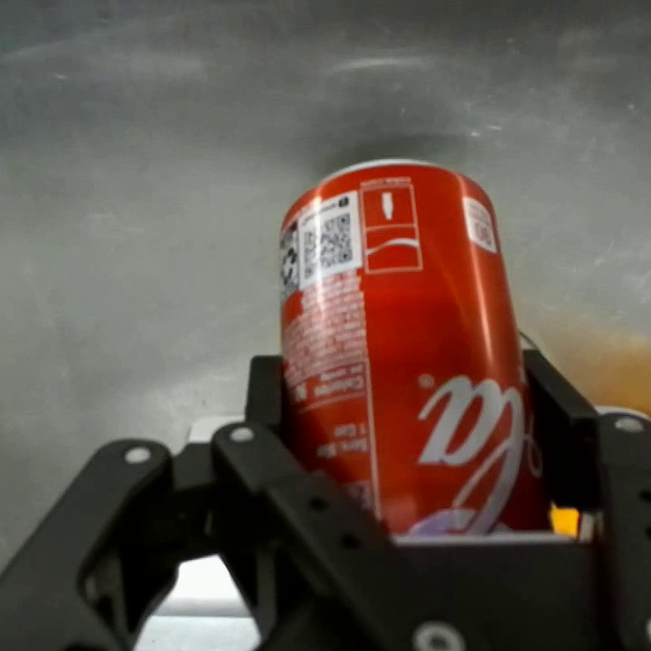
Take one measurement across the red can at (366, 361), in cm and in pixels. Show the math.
True size ~ 5.2 cm
Opposite edges: (283, 376), (517, 334)
Size in pixels = sqrt((517 - 283)**2 + (376 - 334)**2) = 238 px
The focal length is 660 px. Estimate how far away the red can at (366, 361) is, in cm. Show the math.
Distance from the camera = focal length * true size / size in pixels = 660 * 5.2 / 238 = 14.4 cm
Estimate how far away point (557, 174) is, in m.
0.188
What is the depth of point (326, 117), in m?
0.179
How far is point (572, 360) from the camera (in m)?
0.237
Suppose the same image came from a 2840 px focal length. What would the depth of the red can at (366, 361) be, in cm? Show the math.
Distance from the camera = focal length * true size / size in pixels = 2840 * 5.2 / 238 = 62.1 cm
